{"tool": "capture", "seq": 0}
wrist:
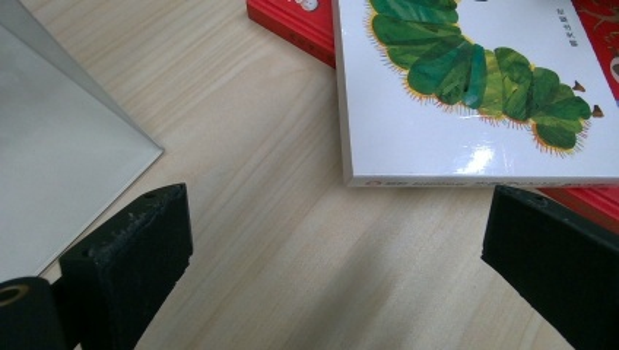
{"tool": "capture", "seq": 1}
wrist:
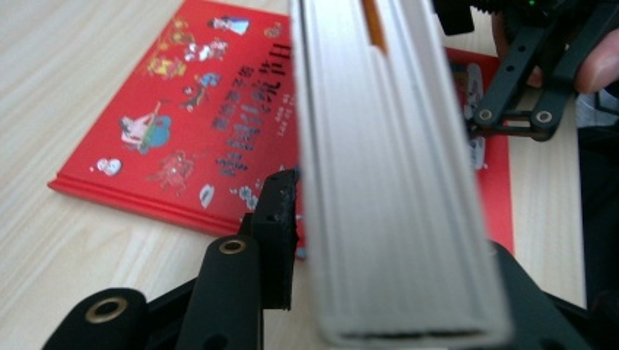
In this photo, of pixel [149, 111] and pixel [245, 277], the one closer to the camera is pixel [245, 277].
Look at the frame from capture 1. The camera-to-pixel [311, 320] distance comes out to 6.0 inches.
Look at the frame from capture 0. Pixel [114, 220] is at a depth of 2.6 inches.
